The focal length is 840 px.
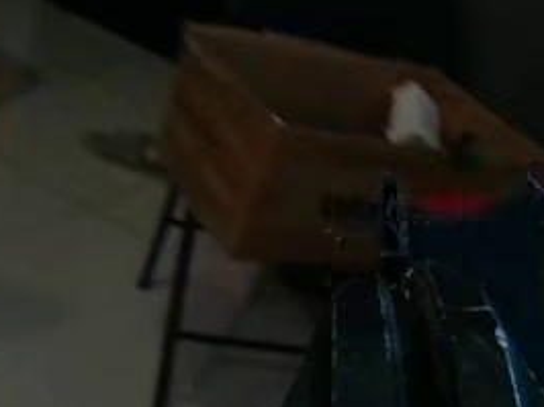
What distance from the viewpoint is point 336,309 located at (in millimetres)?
89

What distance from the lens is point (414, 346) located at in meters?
0.086

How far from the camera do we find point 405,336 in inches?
3.45

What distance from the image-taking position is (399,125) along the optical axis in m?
1.221

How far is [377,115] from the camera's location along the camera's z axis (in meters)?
1.236

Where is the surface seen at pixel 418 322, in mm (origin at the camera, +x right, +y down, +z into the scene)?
(15, 12, 87)

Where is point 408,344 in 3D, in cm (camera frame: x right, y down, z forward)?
(1.4, 1.5, 8.6)

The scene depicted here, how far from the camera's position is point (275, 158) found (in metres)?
0.912

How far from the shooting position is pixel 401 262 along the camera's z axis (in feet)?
0.330

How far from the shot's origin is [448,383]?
0.251 feet

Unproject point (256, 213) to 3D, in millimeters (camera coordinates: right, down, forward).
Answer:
(-15, 11, 944)

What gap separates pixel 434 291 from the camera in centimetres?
8.9
